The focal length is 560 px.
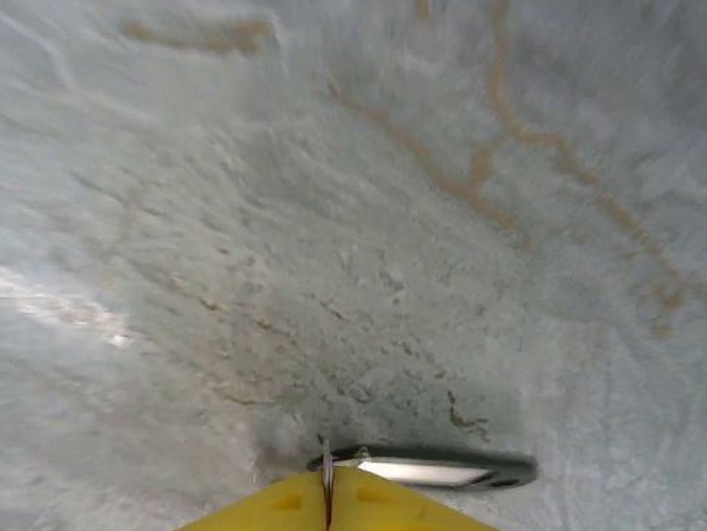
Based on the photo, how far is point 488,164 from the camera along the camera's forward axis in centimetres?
10.2

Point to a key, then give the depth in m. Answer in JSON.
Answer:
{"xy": [425, 467], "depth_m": 0.115}

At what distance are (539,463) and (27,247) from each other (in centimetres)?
11.3

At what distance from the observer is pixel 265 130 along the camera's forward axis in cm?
9.4

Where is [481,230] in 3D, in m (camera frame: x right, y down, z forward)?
(0.024, -0.007, 0.105)

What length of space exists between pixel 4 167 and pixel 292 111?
4.9cm

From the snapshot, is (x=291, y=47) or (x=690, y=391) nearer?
(x=291, y=47)

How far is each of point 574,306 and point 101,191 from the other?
9.2 cm

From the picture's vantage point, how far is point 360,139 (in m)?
0.097

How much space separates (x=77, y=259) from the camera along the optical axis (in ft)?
0.310

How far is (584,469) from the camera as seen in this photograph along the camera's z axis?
12.6 cm

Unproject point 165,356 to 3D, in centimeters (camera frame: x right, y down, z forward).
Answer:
(-3.6, 1.7, 10.2)

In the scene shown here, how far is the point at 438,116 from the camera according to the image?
98mm

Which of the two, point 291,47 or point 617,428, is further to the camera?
point 617,428

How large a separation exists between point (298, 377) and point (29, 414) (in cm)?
5.2

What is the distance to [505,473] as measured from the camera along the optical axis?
12.0 centimetres

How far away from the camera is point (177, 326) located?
0.101m
